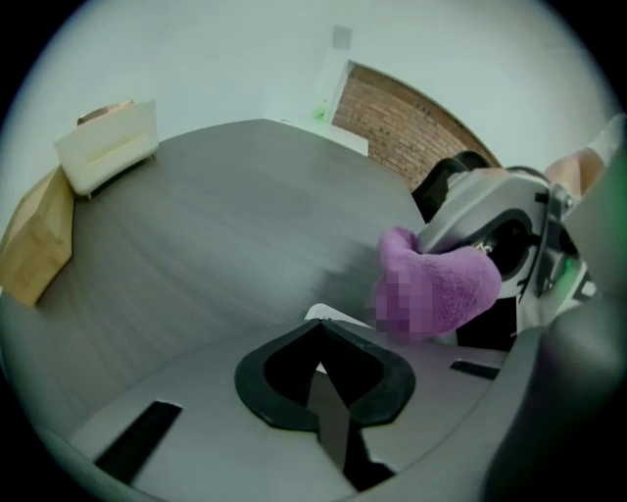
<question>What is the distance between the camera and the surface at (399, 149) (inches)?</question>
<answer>50.4 in</answer>
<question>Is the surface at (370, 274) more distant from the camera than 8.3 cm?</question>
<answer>yep</answer>
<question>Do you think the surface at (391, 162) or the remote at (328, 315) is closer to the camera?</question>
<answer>the remote at (328, 315)</answer>
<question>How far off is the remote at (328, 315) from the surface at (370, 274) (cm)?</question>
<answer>8.7 cm</answer>
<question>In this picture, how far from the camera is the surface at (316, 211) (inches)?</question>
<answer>8.9 in</answer>
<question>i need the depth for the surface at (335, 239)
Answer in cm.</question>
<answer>20.0 cm</answer>
